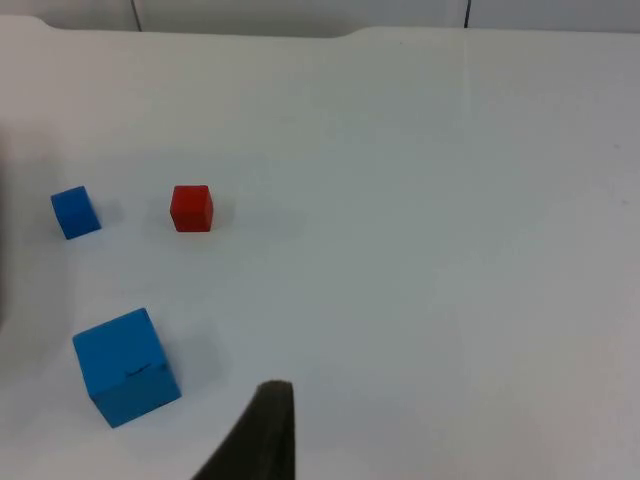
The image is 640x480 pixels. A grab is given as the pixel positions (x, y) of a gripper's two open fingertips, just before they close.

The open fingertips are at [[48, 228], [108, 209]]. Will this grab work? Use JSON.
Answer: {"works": true}

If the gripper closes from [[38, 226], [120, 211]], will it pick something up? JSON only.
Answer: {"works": true}

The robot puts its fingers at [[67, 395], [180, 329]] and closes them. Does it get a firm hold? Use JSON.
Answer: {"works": true}

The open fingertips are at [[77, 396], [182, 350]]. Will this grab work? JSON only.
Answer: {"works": true}

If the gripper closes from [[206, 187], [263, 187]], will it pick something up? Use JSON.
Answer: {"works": false, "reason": "misses"}

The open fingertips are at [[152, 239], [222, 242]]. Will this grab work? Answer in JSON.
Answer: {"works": false, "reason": "misses"}

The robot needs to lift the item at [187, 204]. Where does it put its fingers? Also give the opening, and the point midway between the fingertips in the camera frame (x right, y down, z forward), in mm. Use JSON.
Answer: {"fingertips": [[165, 216], [224, 214]], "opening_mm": 51, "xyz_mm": [-107, -36, 526]}

